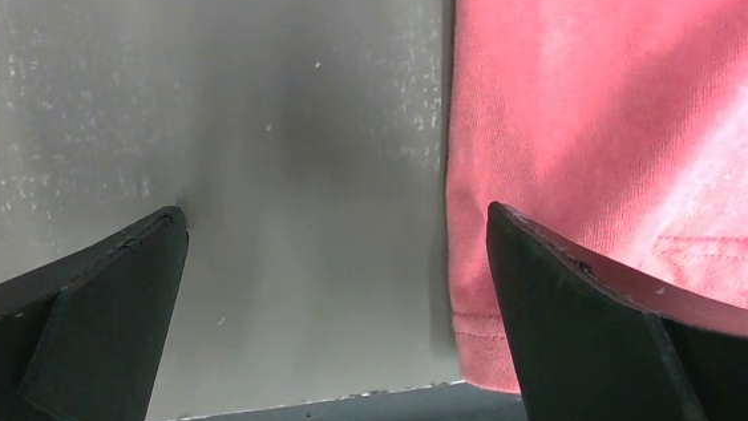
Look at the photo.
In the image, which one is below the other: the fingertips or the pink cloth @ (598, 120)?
In the image, the fingertips are below the pink cloth @ (598, 120).
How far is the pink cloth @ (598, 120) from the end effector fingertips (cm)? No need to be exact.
Close to 8 centimeters.
